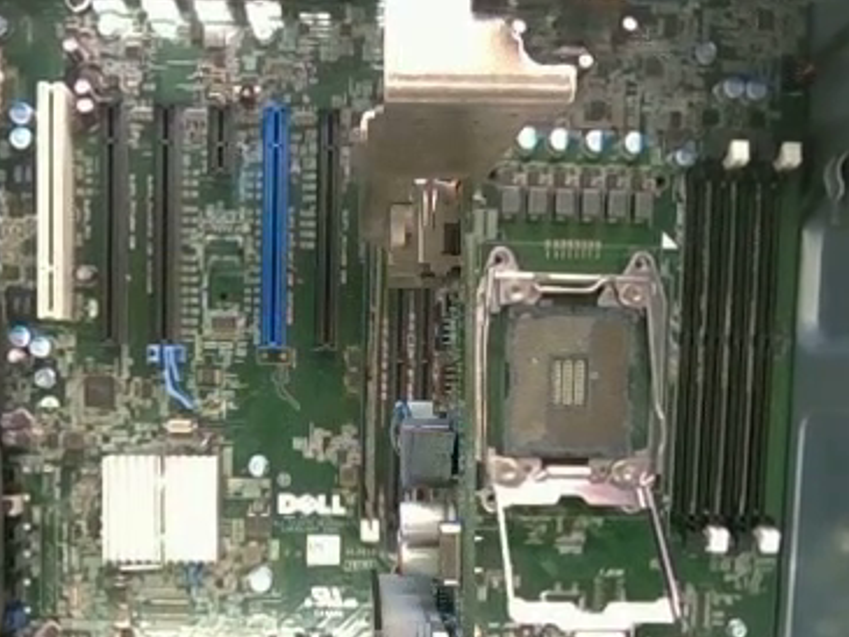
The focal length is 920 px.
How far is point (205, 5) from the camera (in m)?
0.343
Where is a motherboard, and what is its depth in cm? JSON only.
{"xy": [268, 408], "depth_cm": 35.6}
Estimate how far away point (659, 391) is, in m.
0.361
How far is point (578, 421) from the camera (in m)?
0.360
